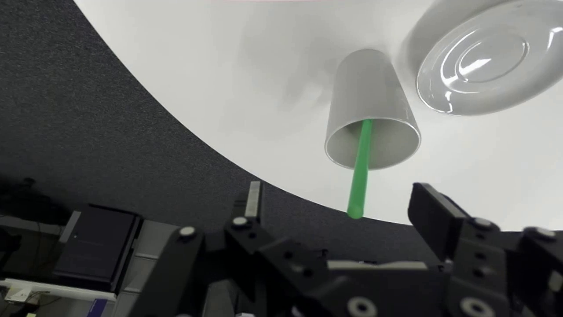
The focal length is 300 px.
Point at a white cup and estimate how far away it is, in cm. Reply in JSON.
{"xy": [368, 93], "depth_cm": 27.3}
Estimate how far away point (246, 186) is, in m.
2.206
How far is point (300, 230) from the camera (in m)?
2.863
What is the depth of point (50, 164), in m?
2.185
